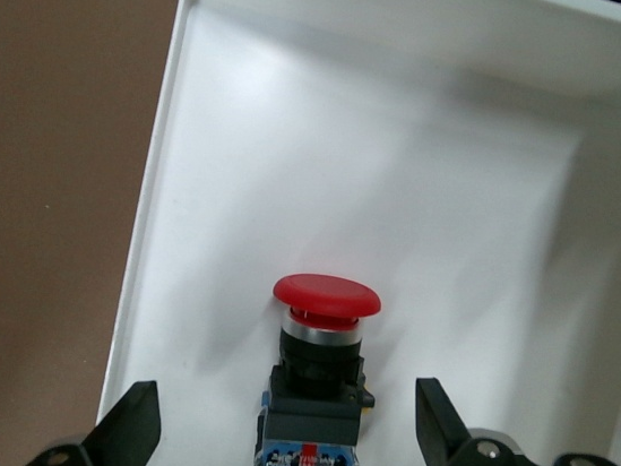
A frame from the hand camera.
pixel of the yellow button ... yellow button not found
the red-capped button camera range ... 14.5 cm
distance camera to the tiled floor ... can't see any tiled floor
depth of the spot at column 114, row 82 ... 30.6 cm
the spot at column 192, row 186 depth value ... 16.5 cm
